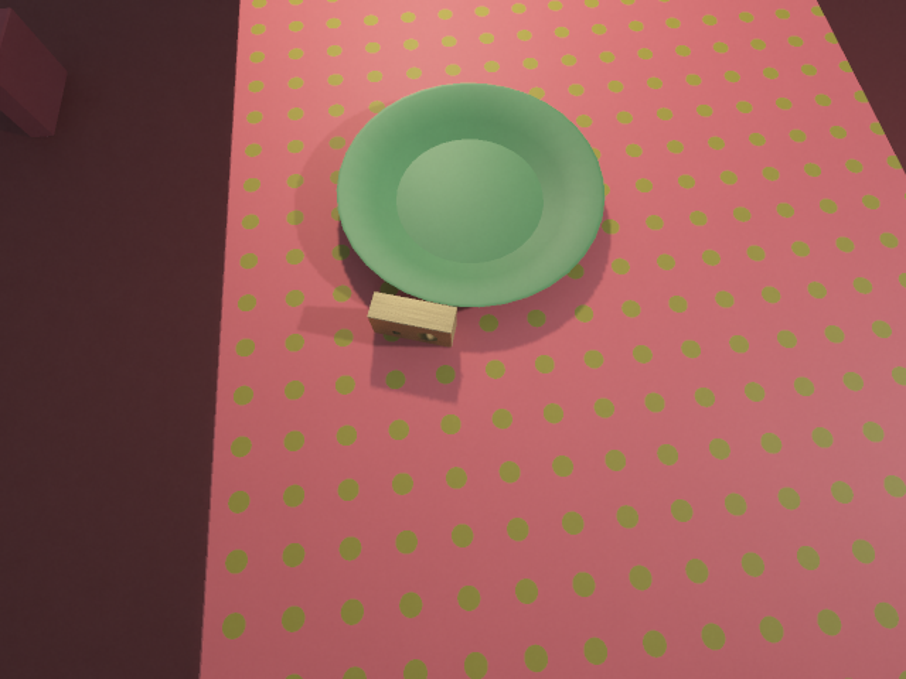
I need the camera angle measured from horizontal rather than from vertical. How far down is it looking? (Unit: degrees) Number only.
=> 70
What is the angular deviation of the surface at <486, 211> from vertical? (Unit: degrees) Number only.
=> 90
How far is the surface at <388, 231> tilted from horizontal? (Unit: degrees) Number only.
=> 21
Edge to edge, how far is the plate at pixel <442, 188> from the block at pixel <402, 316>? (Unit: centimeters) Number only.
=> 0.5
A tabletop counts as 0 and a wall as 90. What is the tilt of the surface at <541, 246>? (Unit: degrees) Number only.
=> 21
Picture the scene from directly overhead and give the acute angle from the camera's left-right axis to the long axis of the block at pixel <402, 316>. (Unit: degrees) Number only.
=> 12
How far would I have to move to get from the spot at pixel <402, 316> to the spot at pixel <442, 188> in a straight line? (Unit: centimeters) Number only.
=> 14.0
